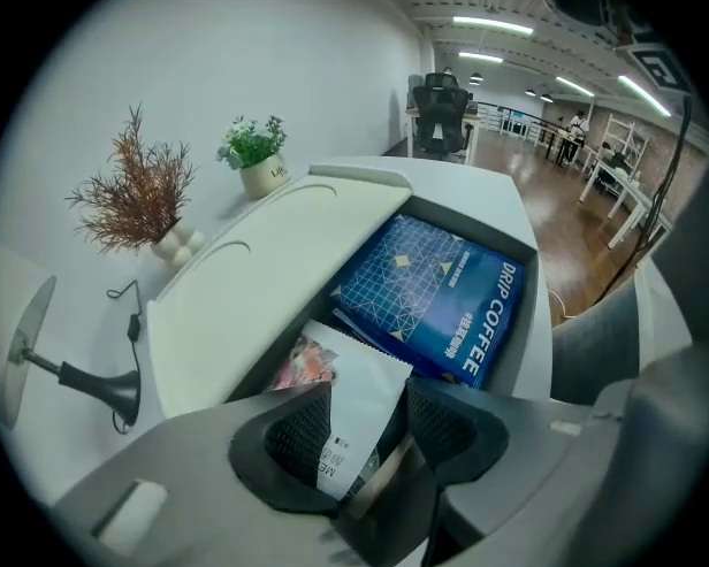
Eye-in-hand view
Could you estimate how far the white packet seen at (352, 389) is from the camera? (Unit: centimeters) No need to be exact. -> 9 centimeters or so.
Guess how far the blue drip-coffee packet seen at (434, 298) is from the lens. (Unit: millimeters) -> Close to 102 millimeters.
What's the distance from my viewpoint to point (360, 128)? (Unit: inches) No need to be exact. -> Close to 63 inches.
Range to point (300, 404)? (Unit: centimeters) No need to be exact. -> Somewhere near 6 centimeters.
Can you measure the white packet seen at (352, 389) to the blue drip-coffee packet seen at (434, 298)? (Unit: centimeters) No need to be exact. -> Around 8 centimeters.
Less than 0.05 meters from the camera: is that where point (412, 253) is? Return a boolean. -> false
